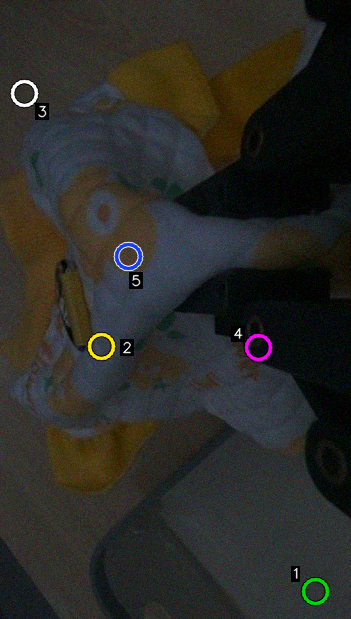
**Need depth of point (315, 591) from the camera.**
29.2 cm

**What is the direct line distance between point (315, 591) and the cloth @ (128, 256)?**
32.4 cm

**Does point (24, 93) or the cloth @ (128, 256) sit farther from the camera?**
Point (24, 93)

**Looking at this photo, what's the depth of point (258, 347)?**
7.1 cm

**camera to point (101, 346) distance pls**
10.3 cm

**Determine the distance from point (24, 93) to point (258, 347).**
37.5 cm

